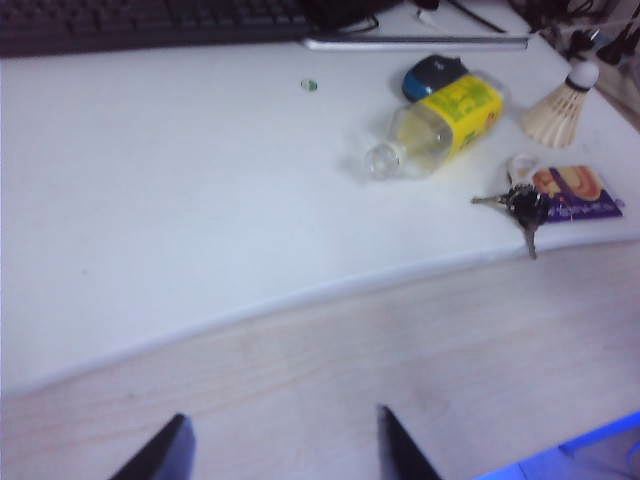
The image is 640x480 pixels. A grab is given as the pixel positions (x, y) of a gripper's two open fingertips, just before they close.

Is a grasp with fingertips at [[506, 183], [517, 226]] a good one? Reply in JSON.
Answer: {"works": false, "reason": "slips"}

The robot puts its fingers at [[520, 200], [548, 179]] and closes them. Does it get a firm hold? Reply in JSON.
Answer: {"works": false, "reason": "finger_hits_object"}

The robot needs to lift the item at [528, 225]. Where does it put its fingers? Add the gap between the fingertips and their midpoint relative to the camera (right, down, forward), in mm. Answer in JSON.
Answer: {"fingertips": [[483, 201], [563, 216]], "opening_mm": 78, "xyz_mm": [180, -30, 422]}

